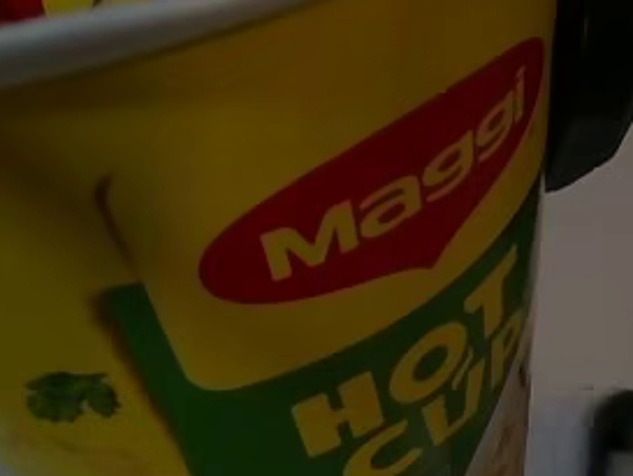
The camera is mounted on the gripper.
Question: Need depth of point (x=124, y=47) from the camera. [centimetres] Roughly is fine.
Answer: 6 cm.

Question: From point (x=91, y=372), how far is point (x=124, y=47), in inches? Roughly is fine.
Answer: 1 in.

